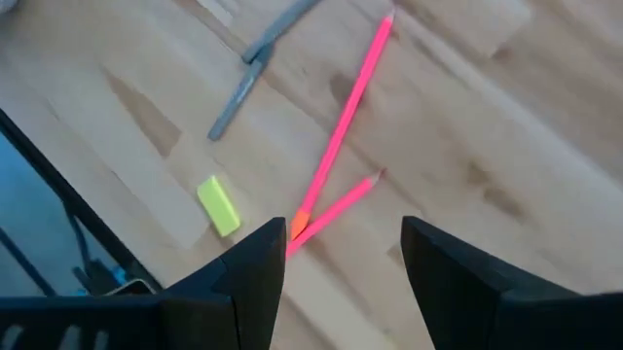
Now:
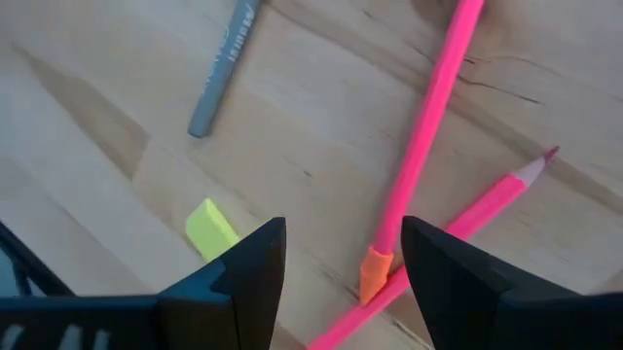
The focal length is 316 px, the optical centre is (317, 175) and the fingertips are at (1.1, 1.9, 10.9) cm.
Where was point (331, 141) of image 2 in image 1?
[284, 151]
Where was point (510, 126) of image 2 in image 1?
[368, 157]
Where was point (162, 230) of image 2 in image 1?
[180, 191]
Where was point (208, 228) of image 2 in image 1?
[211, 194]
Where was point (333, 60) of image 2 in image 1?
[290, 111]
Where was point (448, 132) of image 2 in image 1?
[342, 154]
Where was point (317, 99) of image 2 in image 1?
[280, 129]
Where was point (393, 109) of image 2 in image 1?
[317, 140]
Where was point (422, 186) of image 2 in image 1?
[328, 180]
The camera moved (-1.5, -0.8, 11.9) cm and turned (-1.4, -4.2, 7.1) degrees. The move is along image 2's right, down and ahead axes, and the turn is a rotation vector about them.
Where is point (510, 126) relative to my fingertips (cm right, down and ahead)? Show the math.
Match in image 1: (368, 157)
Lens distortion: small
With the camera's turn undone = (368, 157) rotated by (1.4, 4.2, -7.1) degrees = (389, 141)
Shift in x = 389 − 510 = -121 px
Pixels from centre = 389 − 317 = 72 px
Depth = (focal length × move right − pixels from centre × move ahead) ÷ shift = (316 × (-1.5) − 72 × 11.9) ÷ (-121) = (-474 − 856.8) ÷ (-121) = -1330.8 ÷ (-121) = 11.0 cm
Right of the camera = (x − centre x) × depth ÷ focal length = (510 − 317) × 11.0 ÷ 316 = 6.7 cm
Down from the camera = (y − centre y) × depth ÷ focal length = (126 − 175) × 11.0 ÷ 316 = -1.7 cm
From the fingertips = (right, down, depth) − fingertips = (6.7, -1.7, 11.0) − (1.1, 1.9, 10.9) = (5.6, -3.6, 0.1) cm
If I closed now, would that point be between the fingertips? no
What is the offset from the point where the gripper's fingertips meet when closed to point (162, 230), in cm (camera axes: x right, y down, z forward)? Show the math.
Match in image 1: (180, 191)
Lens distortion: small
With the camera's turn undone = (180, 191) rotated by (1.4, 4.2, -7.1) degrees = (209, 198)
Shift in x = 209 − 162 = 47 px
Pixels from centre = 209 − 317 = -108 px
Depth = (focal length × move right − pixels from centre × move ahead) ÷ shift = (316 × (-1.5) − (-108) × 11.9) ÷ 47 = (-474 − (-1285.2)) ÷ 47 = 811.2 ÷ 47 = 17.3 cm
Right of the camera = (x − centre x) × depth ÷ focal length = (162 − 317) × 17.3 ÷ 316 = -8.5 cm
Down from the camera = (y − centre y) × depth ÷ focal length = (230 − 175) × 17.3 ÷ 316 = 3.0 cm
From the fingertips = (right, down, depth) − fingertips = (-8.5, 3.0, 17.3) − (1.1, 1.9, 10.9) = (-9.6, 1.1, 6.4) cm
If I closed now, would that point be between the fingertips? no
